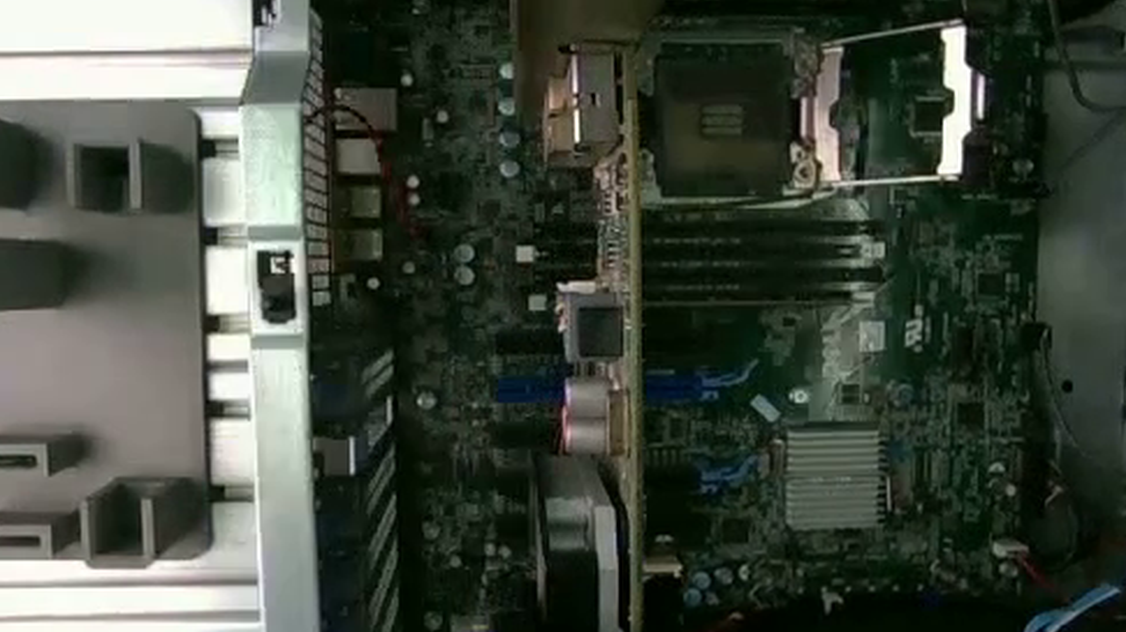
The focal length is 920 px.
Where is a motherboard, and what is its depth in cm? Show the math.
Location: (837, 431)
Opposite edges: (386, 301), (1034, 272)
Size in pixels = sqrt((1034 - 386)^2 + (301 - 272)^2) = 649 px
Real size ≈ 28.8 cm
Depth = focal length * real size / size in pixels = 920 * 28.8 / 649 = 40.8 cm
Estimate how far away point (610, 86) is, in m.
0.138
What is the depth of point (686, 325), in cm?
40.1
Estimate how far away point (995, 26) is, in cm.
39.5
